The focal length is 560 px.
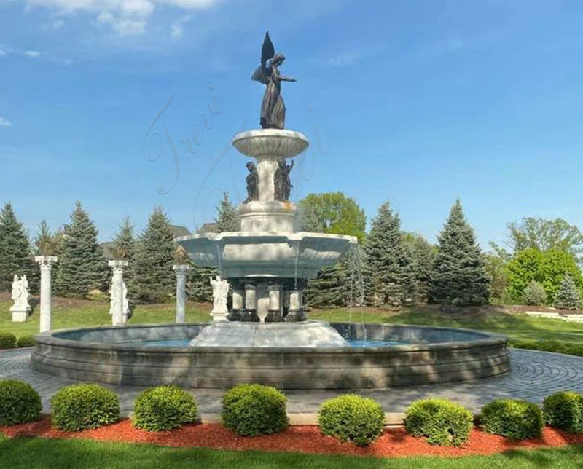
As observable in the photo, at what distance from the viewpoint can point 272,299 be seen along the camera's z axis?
14.6 meters

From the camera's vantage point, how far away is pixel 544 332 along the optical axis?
31.7 meters

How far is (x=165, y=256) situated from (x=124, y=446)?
41.8 metres

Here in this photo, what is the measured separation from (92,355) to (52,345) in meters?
1.41

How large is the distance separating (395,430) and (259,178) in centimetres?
949

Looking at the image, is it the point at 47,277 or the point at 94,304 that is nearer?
the point at 47,277

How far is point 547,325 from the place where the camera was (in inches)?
1433

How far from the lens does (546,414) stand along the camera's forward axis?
25.9ft

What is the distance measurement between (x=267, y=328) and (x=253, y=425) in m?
6.80

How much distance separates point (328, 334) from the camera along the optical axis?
48.2 ft

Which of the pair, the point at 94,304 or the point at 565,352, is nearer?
the point at 565,352

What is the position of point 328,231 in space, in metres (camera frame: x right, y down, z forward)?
(4.45, -0.31, 67.56)

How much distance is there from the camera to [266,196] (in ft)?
51.7

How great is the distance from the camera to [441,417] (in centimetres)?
729

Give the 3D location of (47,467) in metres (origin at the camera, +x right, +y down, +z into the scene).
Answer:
(-2.71, 2.60, 6.22)

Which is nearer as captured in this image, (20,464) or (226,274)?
(20,464)

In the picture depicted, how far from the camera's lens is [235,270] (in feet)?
47.2

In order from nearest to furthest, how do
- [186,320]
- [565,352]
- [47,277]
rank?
[565,352] → [47,277] → [186,320]

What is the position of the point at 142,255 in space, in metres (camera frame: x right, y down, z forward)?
(-12.68, 1.83, 47.53)

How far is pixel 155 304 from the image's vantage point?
44.9 meters

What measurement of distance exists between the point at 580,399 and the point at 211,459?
5206mm

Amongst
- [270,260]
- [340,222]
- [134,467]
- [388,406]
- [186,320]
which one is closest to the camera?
[134,467]

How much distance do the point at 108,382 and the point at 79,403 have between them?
11.0 ft
